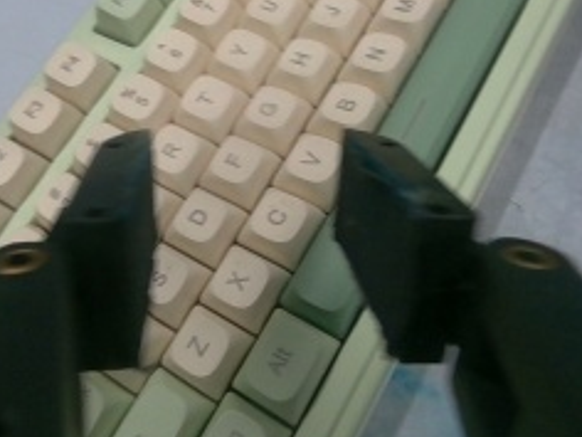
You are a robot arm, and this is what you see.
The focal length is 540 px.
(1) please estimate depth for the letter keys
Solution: Looks like 14.7cm.
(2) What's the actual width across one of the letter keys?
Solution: 1.7cm
